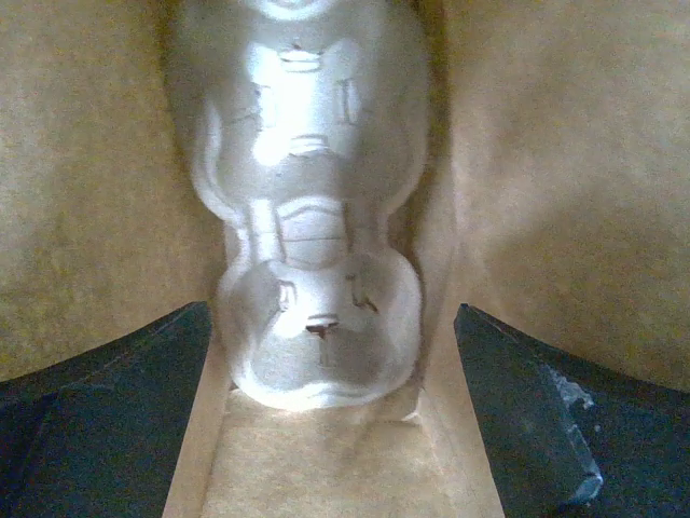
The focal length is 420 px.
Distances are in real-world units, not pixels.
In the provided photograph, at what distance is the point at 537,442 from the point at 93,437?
0.091 meters

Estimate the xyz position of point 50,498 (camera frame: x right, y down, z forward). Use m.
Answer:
(-0.048, 0.040, 0.070)

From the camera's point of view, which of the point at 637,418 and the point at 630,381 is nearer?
the point at 637,418

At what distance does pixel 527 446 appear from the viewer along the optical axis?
0.095 metres

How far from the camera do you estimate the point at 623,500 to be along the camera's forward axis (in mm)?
67

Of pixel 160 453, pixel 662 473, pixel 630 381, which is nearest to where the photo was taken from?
pixel 662 473

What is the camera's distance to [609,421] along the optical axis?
6.7 centimetres

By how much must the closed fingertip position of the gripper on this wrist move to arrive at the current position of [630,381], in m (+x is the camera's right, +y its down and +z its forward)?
(0.059, 0.005, -0.068)

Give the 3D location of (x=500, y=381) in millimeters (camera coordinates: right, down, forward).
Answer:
(43, 31, 110)

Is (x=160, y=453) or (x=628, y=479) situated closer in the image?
(x=628, y=479)

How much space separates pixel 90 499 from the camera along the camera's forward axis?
0.261 ft

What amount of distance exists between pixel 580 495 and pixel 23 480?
9.3 centimetres

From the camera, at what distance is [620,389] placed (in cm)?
7.6

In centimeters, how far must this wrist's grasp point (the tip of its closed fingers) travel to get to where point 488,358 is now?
5.4

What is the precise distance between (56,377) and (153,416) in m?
0.030

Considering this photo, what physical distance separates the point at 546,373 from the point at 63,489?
93 millimetres

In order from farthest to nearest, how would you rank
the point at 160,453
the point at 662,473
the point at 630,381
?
the point at 160,453 → the point at 630,381 → the point at 662,473

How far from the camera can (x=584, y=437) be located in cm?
7.4

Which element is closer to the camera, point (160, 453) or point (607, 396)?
point (607, 396)

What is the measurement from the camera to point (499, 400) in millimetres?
111

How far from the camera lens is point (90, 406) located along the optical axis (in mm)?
78

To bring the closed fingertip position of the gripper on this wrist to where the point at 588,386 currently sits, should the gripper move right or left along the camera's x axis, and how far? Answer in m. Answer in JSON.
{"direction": "right", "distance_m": 0.047}

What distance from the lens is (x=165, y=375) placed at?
11.3 centimetres

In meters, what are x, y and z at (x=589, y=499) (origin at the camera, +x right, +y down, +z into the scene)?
(0.045, 0.042, 0.074)

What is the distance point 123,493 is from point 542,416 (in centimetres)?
9.2
